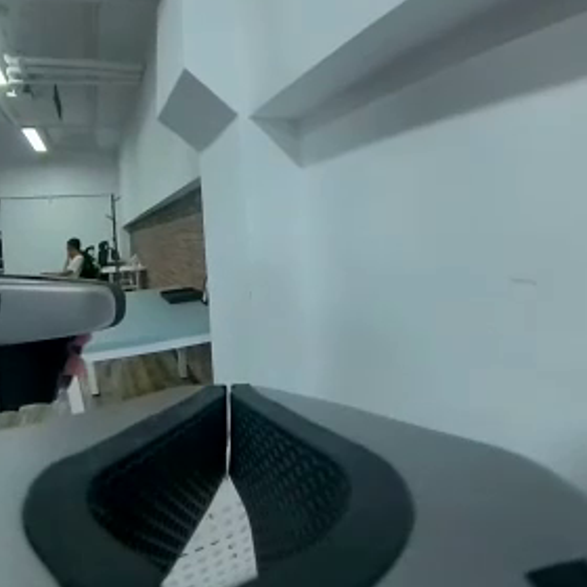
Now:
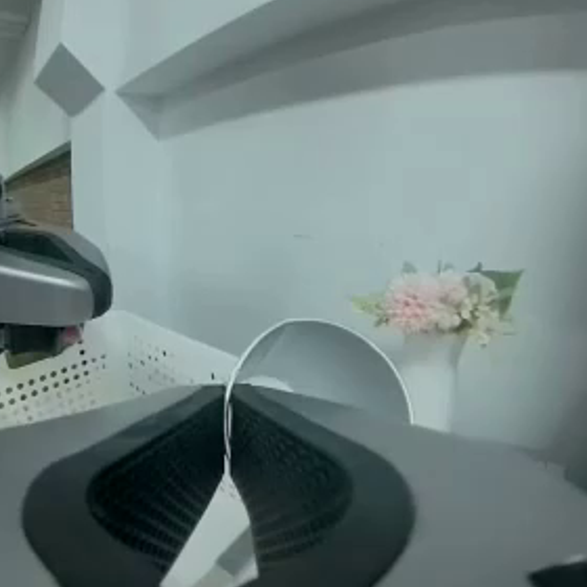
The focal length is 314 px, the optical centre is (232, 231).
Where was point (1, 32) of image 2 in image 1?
[119, 82]
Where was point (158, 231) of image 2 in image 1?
[304, 273]
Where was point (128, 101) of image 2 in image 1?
[265, 126]
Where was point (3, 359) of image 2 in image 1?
hidden
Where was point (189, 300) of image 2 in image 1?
[344, 356]
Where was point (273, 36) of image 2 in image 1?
[447, 21]
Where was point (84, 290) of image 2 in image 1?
moved
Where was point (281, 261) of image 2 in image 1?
[483, 312]
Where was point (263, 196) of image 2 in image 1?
[453, 226]
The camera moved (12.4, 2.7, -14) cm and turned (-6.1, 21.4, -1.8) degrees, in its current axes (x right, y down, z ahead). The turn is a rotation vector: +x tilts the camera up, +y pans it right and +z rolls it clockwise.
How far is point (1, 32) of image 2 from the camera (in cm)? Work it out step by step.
In image 1: (119, 82)
Lens distortion: too large to triangulate
Depth ~ 275.2 cm
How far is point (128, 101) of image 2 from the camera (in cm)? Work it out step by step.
In image 1: (265, 126)
Lens distortion: too large to triangulate
Depth ~ 101.7 cm
